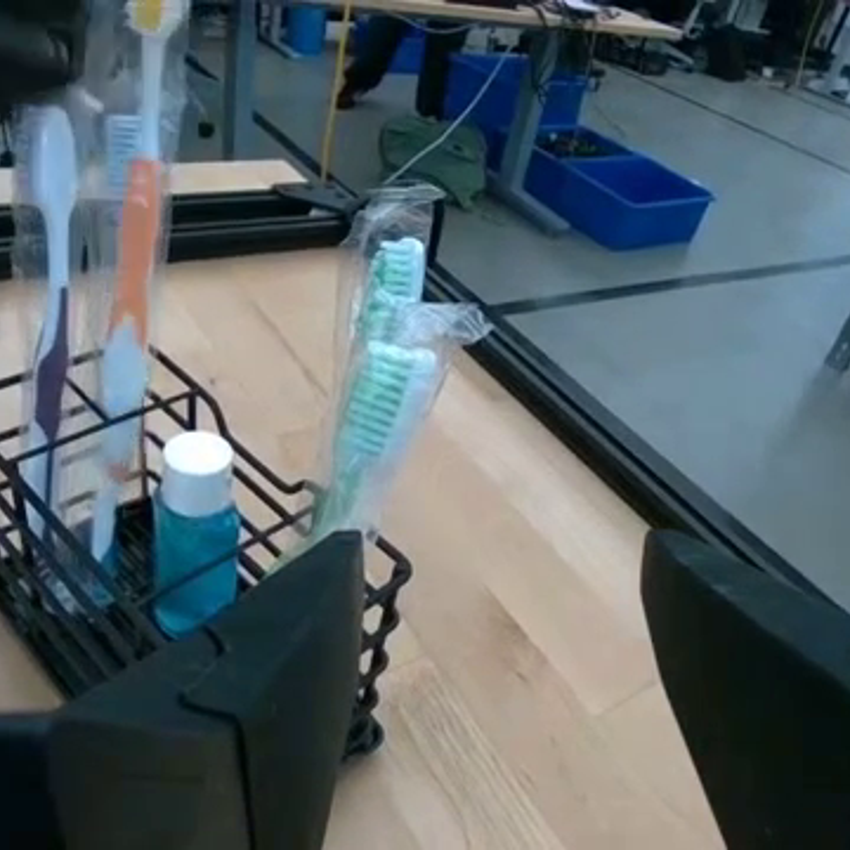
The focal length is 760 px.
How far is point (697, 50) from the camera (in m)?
5.73
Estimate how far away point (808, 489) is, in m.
1.97
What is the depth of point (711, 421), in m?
2.14
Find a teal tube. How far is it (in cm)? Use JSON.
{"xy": [194, 532], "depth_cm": 25.8}
